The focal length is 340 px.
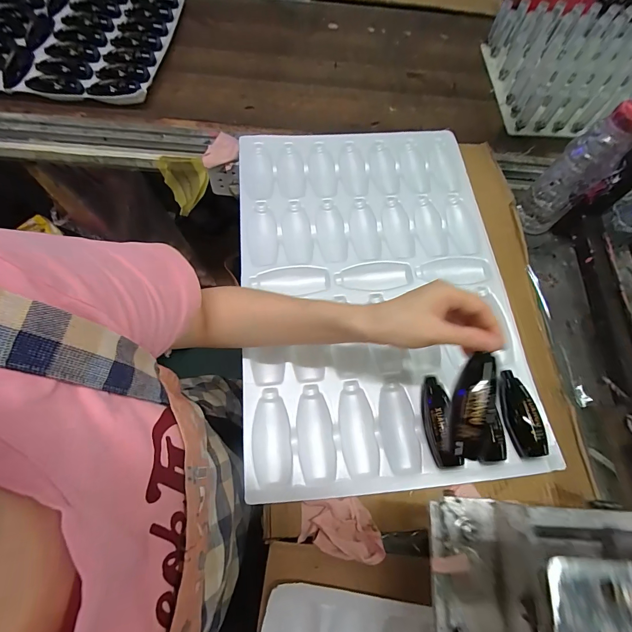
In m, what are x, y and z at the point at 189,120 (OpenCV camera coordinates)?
(-0.247, -0.383, 0.671)

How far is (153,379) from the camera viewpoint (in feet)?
0.817

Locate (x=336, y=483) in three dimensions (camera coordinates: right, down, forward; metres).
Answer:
(0.022, 0.187, 0.383)

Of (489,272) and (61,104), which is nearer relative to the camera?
(489,272)

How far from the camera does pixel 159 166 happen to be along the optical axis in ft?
2.237

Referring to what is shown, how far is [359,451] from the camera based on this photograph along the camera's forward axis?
1.337 ft

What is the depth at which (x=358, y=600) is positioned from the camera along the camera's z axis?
0.344 m

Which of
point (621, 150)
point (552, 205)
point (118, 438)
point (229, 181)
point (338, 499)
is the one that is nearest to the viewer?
point (118, 438)

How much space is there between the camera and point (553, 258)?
0.553m

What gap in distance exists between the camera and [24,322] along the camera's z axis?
0.170 meters

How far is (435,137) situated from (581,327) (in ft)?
1.250

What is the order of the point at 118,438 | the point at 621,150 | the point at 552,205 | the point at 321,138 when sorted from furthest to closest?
1. the point at 321,138
2. the point at 552,205
3. the point at 621,150
4. the point at 118,438

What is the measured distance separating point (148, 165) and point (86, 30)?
34.1 centimetres

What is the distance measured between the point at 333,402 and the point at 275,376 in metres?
0.081

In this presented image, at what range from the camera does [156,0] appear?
30.17 inches

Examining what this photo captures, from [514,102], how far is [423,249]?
18.44 inches

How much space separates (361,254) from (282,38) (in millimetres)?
629

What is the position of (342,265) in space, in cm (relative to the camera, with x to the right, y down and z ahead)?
(3.9, -7.3, 49.1)

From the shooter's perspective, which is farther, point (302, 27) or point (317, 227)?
point (302, 27)

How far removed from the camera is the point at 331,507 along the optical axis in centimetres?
37.9

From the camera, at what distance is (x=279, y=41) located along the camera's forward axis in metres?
0.777

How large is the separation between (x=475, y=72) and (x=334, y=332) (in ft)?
2.599

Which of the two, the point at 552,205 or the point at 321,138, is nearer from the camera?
the point at 552,205
